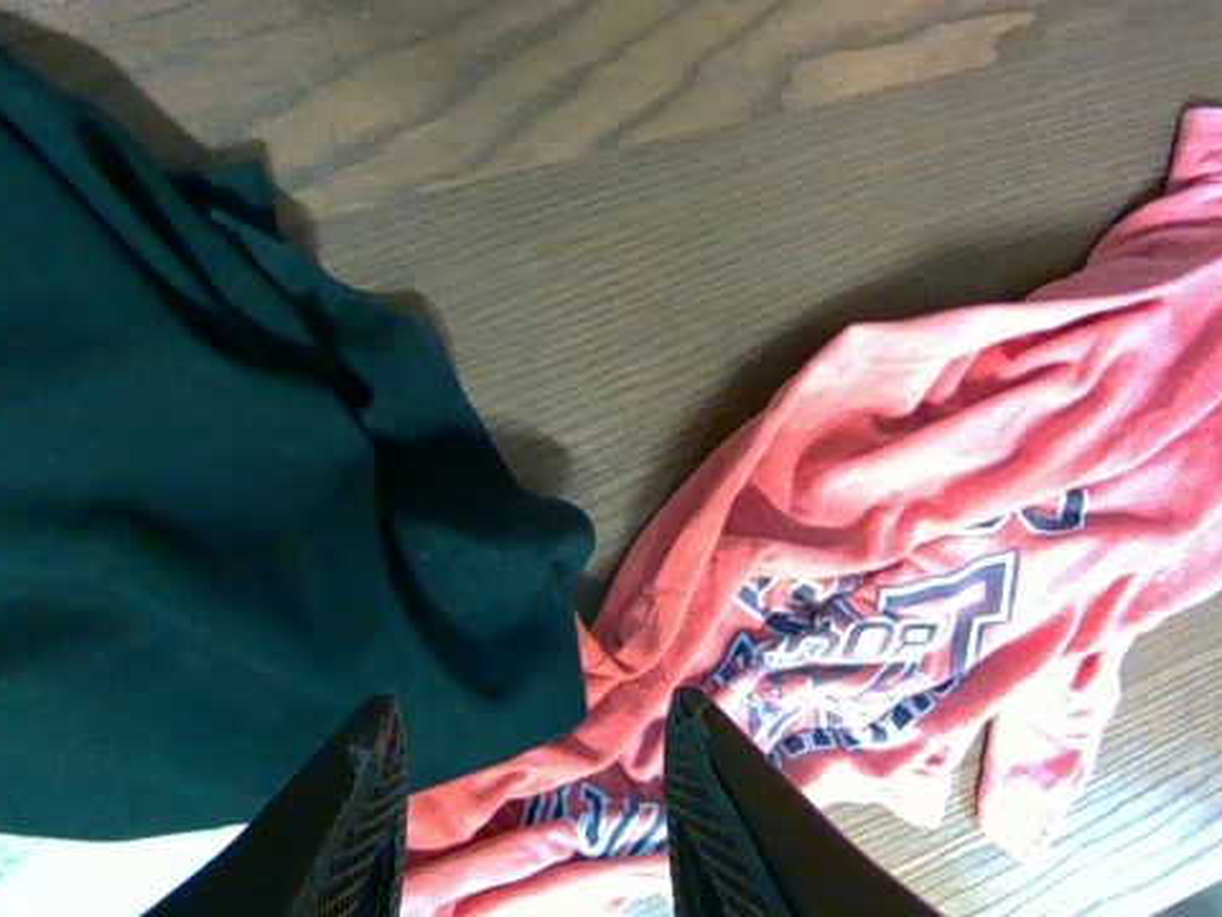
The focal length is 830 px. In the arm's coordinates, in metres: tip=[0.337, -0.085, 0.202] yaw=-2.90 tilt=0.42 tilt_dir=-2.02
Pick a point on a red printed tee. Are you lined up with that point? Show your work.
Red printed tee: pixel (1027, 467)
Where the gripper would land: (376, 494)
Error right in the image ≈ 0.260 m
Error up in the image ≈ 0.003 m
Image right, in the arm's axes = (cos(yaw), sin(yaw)) = (cos(-2.90), sin(-2.90)) = (-0.971, -0.239)
Image up, in the arm's axes = (-sin(yaw), cos(yaw)) = (0.239, -0.971)
Move = error right × image right + error up × image up = 0.260 × (-0.971, -0.239) + 0.003 × (0.239, -0.971) = (-0.252, -0.065) m
Target = tip + move = (0.337, -0.085) + (-0.252, -0.065) = (0.085, -0.150) m
Length of the move = √((-0.252)² + (-0.065)²) = 0.260 m
Lined up (within 0.02 m)? 0.260 ≥ 0.02, so no
